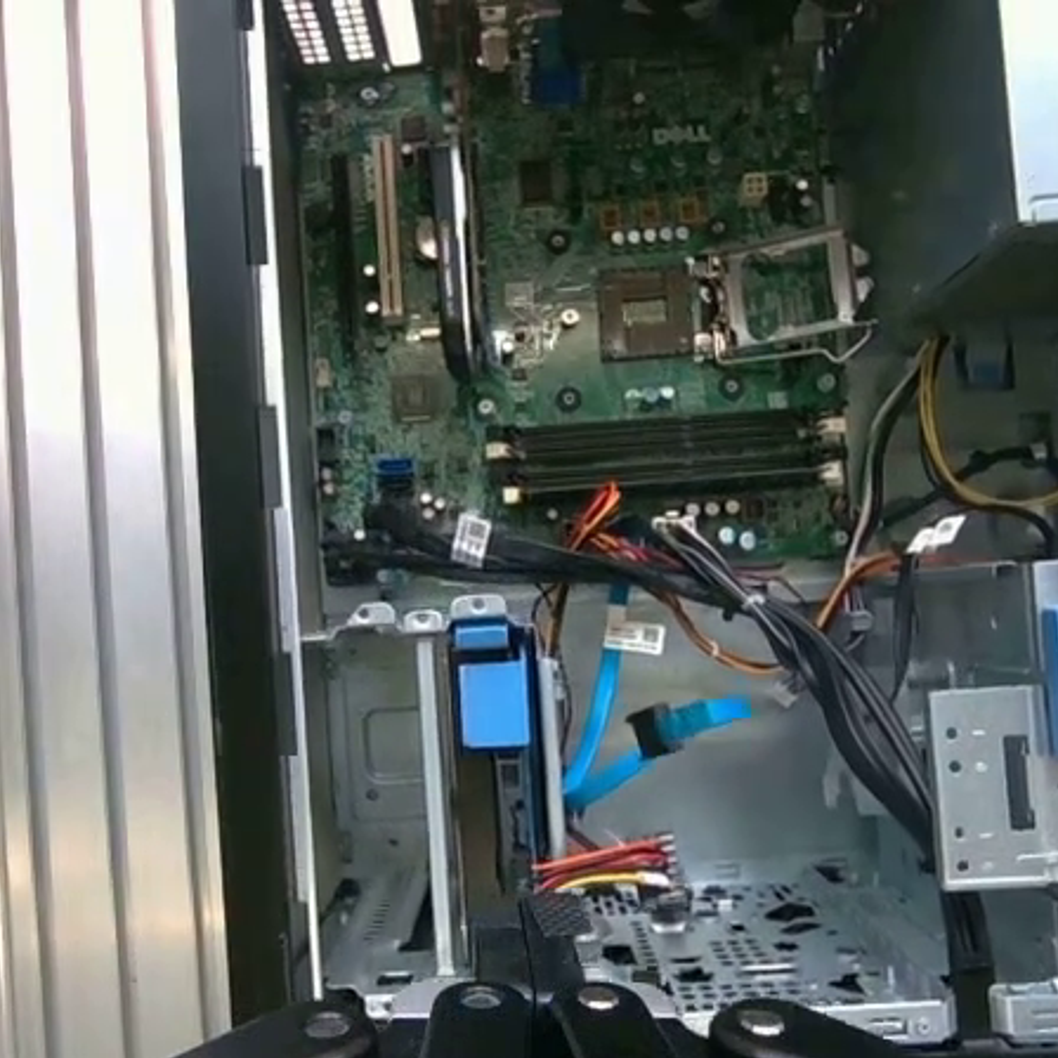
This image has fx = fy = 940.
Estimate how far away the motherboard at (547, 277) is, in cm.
42.6
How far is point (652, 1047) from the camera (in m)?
0.104
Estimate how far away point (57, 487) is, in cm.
46.7
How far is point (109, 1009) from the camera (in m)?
0.459
